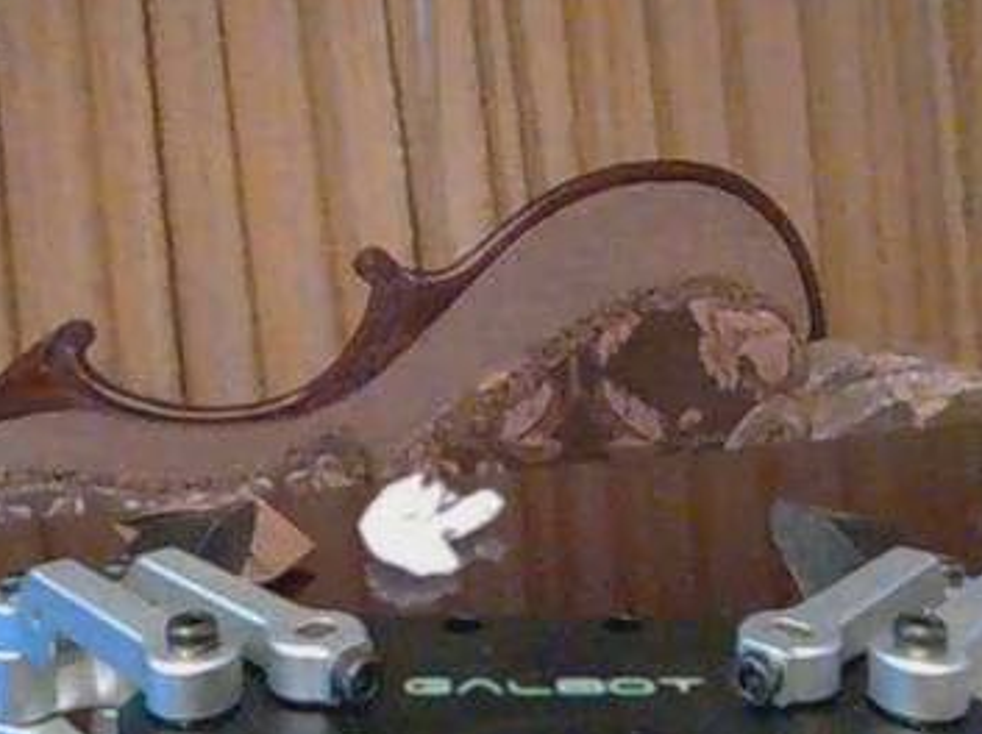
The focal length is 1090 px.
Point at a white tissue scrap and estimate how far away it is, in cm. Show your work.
Pixel: (415, 515)
Endpoints: (384, 487), (454, 538)
Size in the image = √((454 − 384)² + (538 − 487)²) = 87 px
True size ≈ 5.1 cm
Depth = focal length × true size / size in the image = 1090 × 5.1 / 87 = 63.9 cm
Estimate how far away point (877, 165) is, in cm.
254.3
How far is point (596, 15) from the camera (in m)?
2.511
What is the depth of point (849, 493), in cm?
67.9
